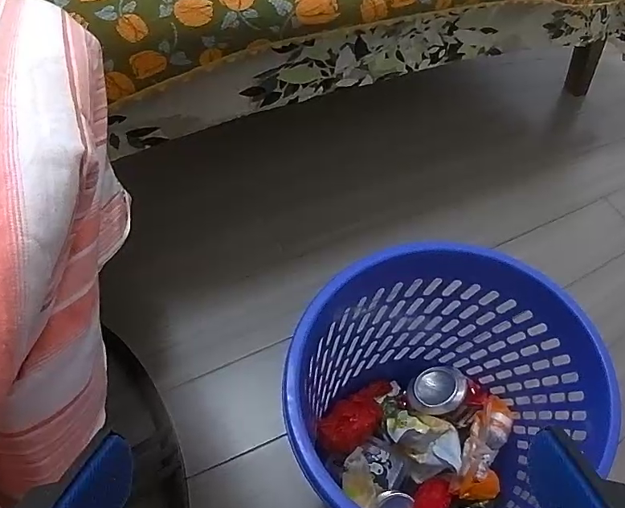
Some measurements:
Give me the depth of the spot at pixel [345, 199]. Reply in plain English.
The camera is separated from the spot at pixel [345, 199] by 0.802 metres.
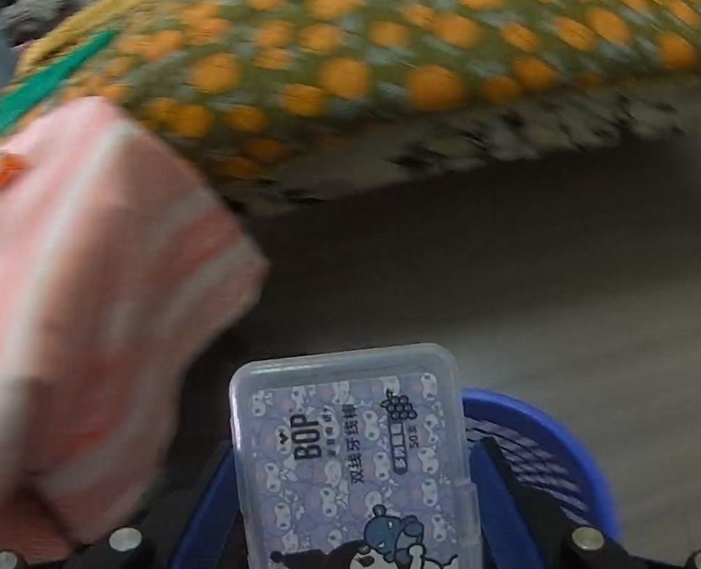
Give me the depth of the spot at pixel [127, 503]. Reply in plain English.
The camera is separated from the spot at pixel [127, 503] by 0.288 metres.
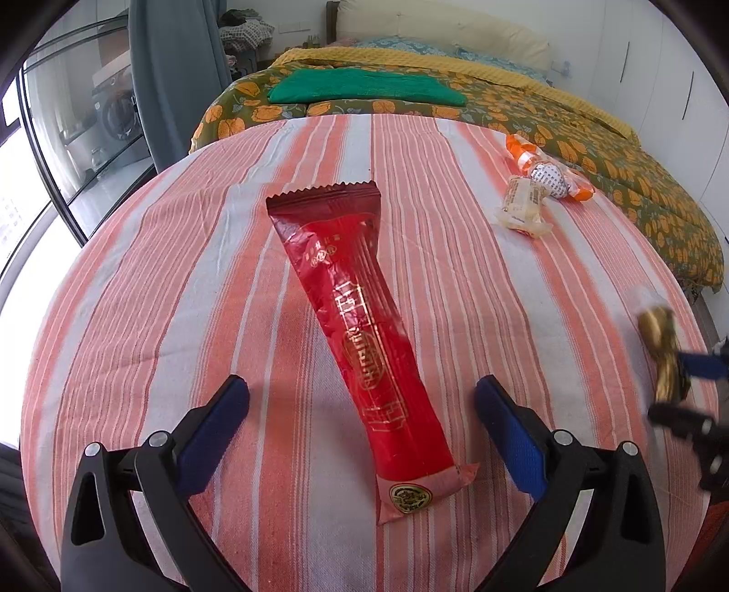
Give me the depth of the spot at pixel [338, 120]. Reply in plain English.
The camera is separated from the spot at pixel [338, 120] by 0.291 metres.
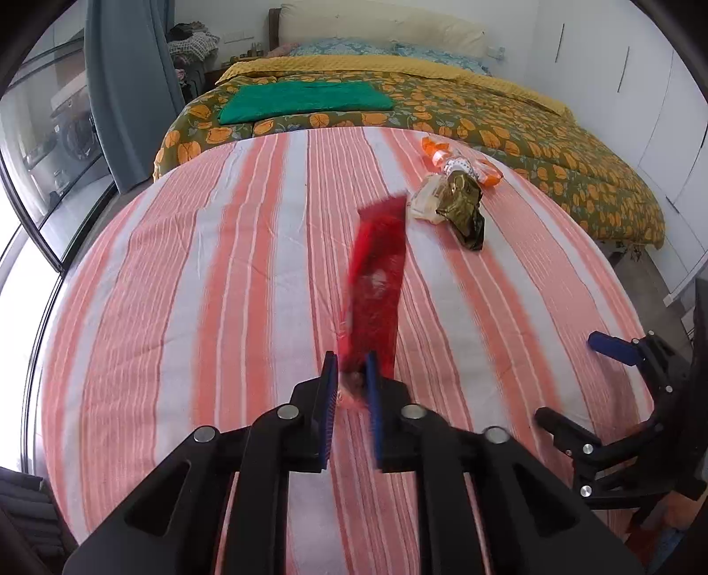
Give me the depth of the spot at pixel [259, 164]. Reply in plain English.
The camera is separated from the spot at pixel [259, 164] by 0.294 metres.
